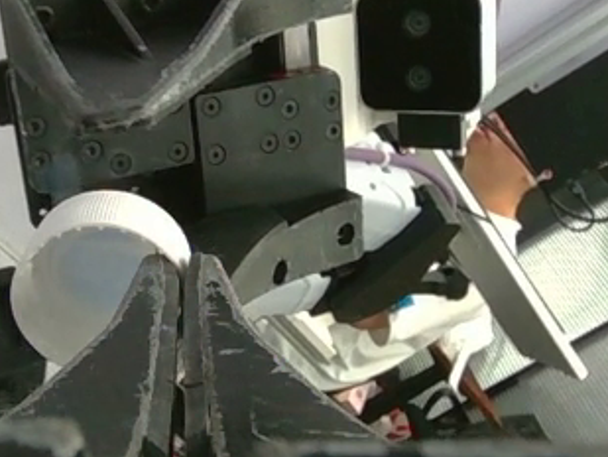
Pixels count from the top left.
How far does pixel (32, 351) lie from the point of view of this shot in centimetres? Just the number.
47.3

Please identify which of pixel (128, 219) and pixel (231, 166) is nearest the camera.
pixel (128, 219)

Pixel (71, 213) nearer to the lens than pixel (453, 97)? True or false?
True

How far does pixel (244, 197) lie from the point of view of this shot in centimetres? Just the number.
26.3

